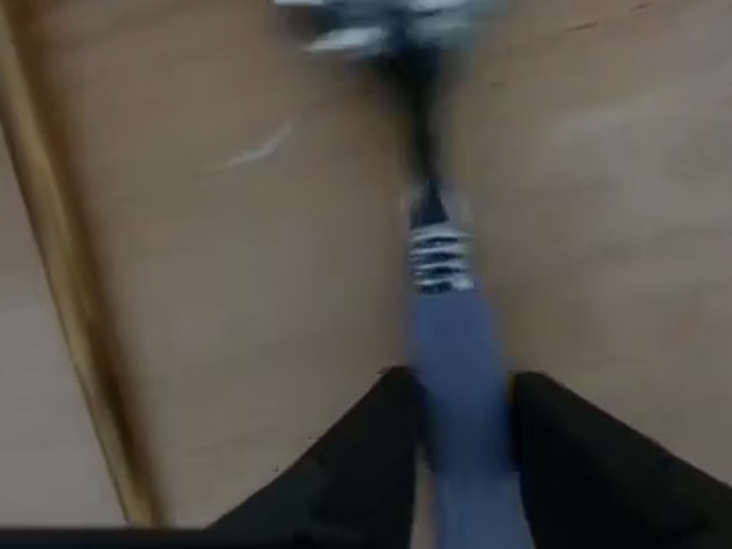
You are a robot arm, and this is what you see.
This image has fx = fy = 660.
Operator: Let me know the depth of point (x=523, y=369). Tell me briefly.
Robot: Looks like 100 mm.
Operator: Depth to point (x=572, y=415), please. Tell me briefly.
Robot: Somewhere near 83 mm.
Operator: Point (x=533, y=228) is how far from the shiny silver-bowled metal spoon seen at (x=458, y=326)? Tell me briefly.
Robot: It's about 19 mm.
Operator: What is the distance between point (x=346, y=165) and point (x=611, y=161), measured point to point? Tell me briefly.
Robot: Somewhere around 39 mm.
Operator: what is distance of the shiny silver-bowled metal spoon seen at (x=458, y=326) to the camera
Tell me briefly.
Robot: Estimated at 91 mm.
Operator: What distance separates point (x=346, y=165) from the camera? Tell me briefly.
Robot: Roughly 98 mm from the viewpoint.
